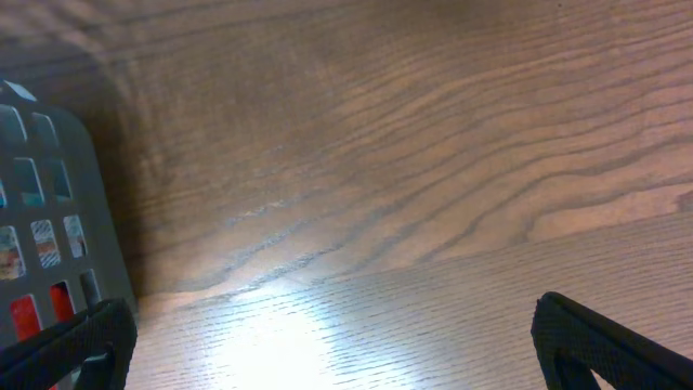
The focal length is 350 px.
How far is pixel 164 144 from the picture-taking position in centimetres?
26.0

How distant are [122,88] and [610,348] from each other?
12.09 inches

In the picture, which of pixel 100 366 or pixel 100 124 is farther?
pixel 100 124

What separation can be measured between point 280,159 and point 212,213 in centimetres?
6.6

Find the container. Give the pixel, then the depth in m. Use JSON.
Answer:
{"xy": [54, 217], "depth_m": 0.201}

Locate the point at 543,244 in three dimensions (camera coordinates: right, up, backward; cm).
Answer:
(14.2, -3.6, -24.8)

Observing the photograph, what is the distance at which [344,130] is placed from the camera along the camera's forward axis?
0.250m

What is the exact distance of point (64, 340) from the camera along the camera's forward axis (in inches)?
2.64

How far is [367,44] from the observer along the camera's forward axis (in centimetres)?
24.4

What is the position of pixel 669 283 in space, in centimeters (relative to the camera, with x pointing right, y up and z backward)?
(22.9, -6.3, -24.5)

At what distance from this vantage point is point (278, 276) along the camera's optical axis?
0.263m

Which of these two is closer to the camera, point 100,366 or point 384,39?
point 100,366

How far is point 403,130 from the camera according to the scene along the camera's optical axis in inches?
9.75

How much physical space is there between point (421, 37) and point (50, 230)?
258mm

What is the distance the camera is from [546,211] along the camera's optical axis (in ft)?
0.807

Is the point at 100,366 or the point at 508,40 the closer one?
the point at 100,366

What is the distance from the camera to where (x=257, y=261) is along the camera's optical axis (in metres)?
0.263

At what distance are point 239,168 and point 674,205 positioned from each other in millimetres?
305
